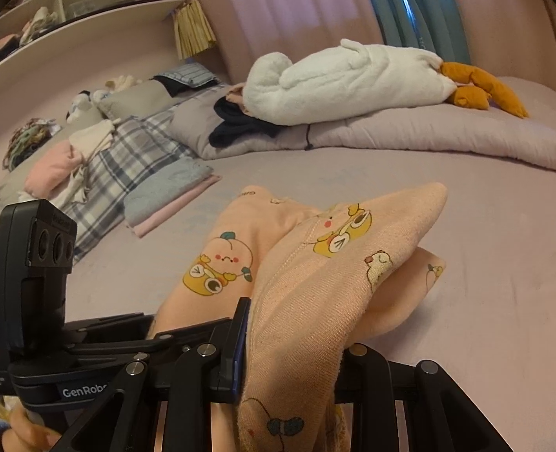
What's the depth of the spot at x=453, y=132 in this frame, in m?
roughly 0.312 m
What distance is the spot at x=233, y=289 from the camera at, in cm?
roughly 15.0 cm
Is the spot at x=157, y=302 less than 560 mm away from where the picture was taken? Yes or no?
yes
